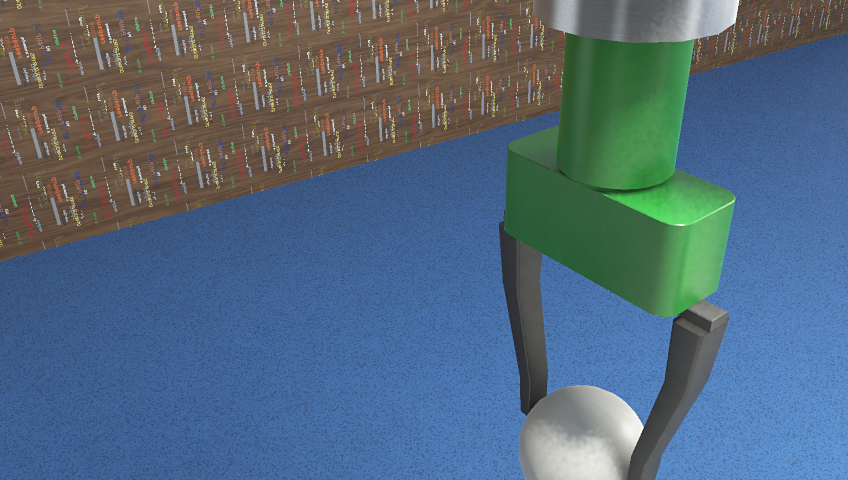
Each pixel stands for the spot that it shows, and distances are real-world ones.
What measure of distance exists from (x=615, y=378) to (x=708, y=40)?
2.51 m

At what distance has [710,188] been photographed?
0.33 meters

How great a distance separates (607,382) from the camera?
213.7cm

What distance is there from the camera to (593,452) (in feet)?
1.30

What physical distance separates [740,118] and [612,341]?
178.7 cm

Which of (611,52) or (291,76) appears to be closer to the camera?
(611,52)

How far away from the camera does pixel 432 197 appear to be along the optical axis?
3.05m

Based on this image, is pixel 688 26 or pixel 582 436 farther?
pixel 582 436

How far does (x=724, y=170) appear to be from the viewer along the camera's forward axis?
10.438 feet

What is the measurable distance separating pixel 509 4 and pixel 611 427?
10.297ft

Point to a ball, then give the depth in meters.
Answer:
(578, 436), 0.401 meters

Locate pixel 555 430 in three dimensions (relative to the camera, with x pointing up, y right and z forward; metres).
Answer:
(-0.094, 0.065, 0.407)

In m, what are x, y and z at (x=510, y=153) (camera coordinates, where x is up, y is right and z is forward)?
(0.038, 0.038, 0.365)

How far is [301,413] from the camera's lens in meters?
2.06

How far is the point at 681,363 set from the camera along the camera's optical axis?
0.34 metres

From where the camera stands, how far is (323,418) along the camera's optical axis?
2.05 m

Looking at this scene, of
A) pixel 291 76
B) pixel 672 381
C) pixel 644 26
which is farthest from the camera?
pixel 291 76

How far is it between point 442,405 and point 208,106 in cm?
142.9
